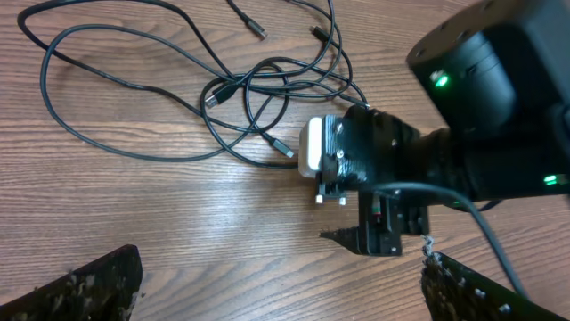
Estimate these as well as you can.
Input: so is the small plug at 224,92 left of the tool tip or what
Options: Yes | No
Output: Yes
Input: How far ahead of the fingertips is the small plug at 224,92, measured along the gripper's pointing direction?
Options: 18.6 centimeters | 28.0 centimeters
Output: 28.0 centimeters
